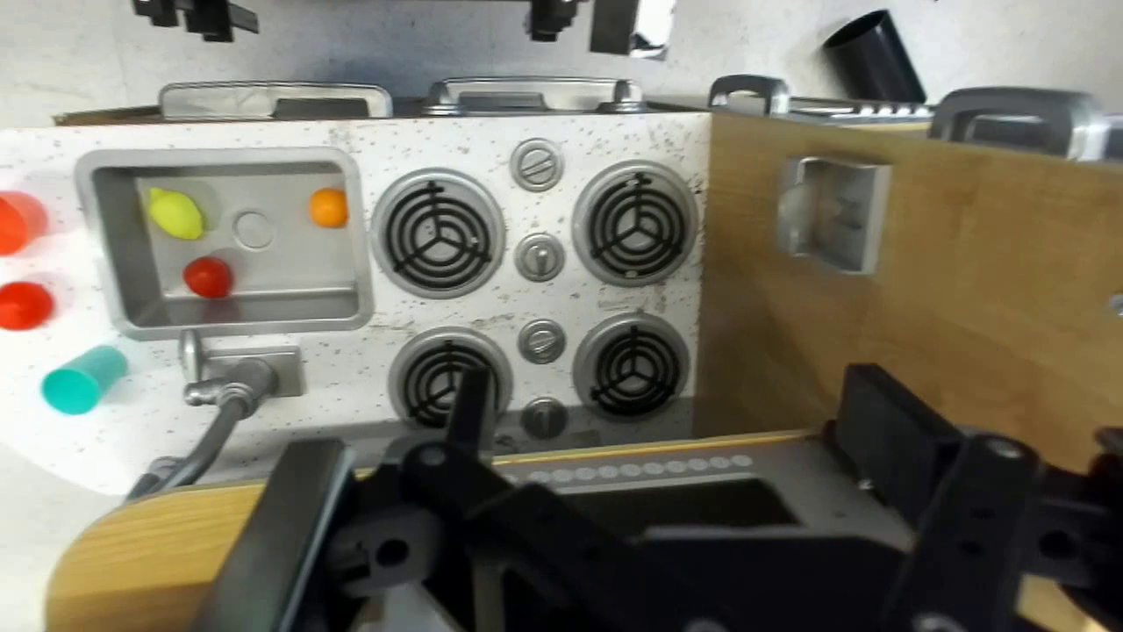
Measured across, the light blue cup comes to 4.4 centimetres.
